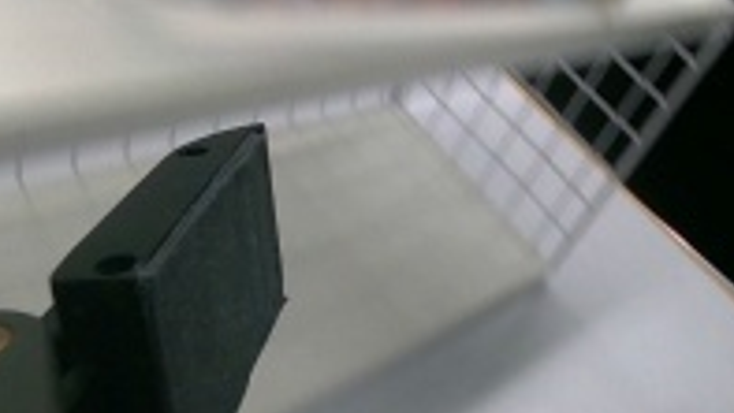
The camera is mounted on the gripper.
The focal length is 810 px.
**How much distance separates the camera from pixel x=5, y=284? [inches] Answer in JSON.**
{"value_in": 14.1}

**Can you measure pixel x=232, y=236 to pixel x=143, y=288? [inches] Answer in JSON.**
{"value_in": 0.8}

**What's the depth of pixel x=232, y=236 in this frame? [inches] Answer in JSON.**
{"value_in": 3.8}

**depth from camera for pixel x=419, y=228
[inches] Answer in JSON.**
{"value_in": 18.5}

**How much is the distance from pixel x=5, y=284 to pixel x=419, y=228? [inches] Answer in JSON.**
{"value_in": 8.4}

